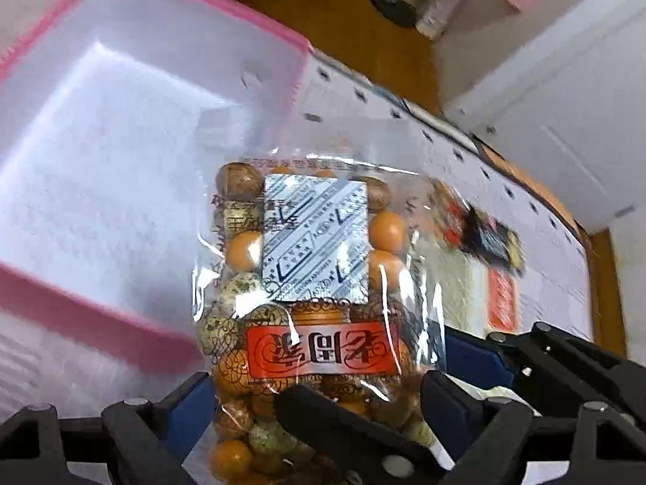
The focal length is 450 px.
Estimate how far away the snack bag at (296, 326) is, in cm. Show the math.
Physical size ≈ 8.6 cm
Endpoints: (198, 335), (442, 315)
Apparent size = √((442 - 198)² + (335 - 315)²) = 245 px
Depth = focal length × physical size / apparent size = 450 × 8.6 / 245 = 15.8 cm
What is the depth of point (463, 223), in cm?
49.7
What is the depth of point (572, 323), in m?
0.594
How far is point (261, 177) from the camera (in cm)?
15.5
